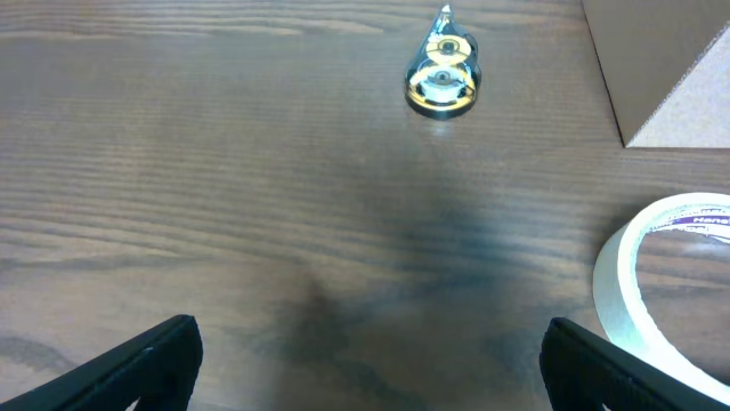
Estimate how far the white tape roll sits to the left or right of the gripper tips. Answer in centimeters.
15.0 cm right
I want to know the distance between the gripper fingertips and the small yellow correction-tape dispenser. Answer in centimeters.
approximately 18.1 cm
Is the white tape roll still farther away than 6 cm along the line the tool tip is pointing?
yes
